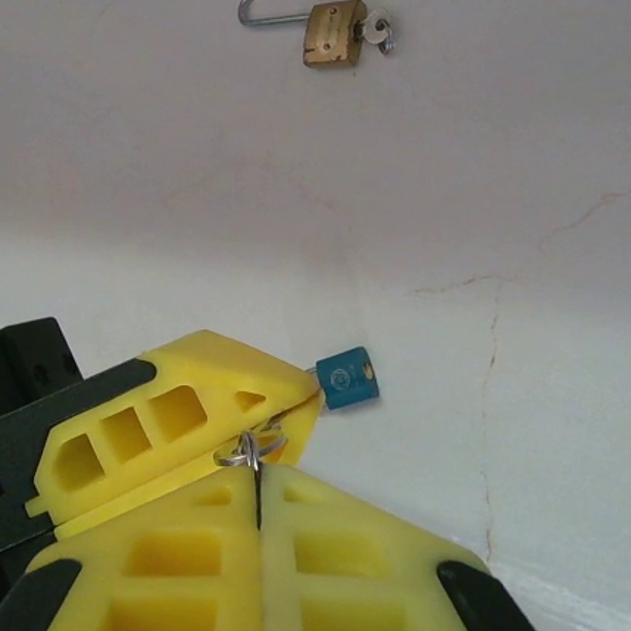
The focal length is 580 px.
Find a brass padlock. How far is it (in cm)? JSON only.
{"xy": [334, 24], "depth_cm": 27.5}
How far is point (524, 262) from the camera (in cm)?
23.4
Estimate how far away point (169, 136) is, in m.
0.36
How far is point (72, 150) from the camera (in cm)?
41.8
